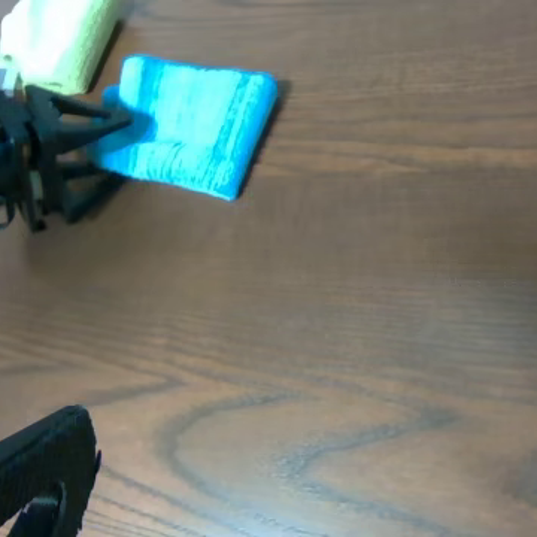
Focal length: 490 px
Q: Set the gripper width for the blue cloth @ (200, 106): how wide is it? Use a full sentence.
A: The breadth of the blue cloth @ (200, 106) is about 10.9 cm.
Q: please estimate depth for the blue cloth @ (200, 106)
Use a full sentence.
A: The depth of the blue cloth @ (200, 106) is 42.4 cm.
